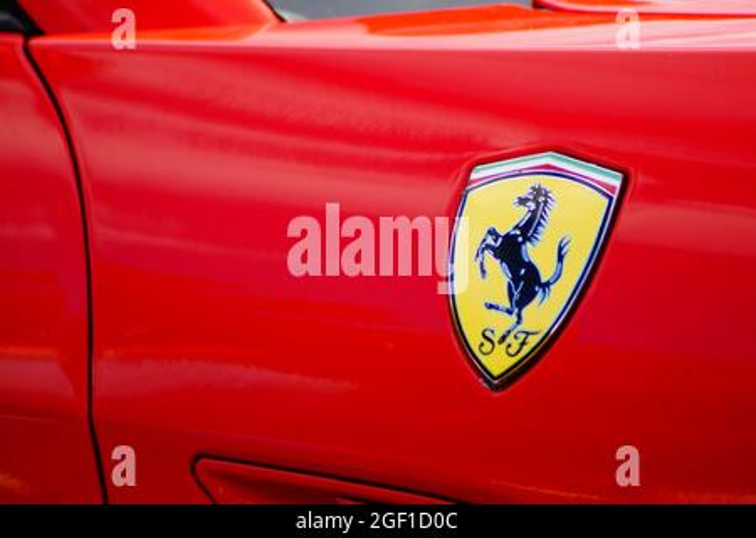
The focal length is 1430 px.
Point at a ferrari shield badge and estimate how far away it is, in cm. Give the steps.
Location: (525, 254)
Edges: (479, 369), (565, 157)
Size in the image = √((565 − 479)² + (369 − 157)²) = 229 px
True size ≈ 16.2 cm
Distance = focal length × true size / size in the image = 1430 × 16.2 / 229 = 101.2 cm
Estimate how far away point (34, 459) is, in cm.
108.7
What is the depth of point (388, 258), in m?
1.025
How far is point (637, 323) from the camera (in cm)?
99.8
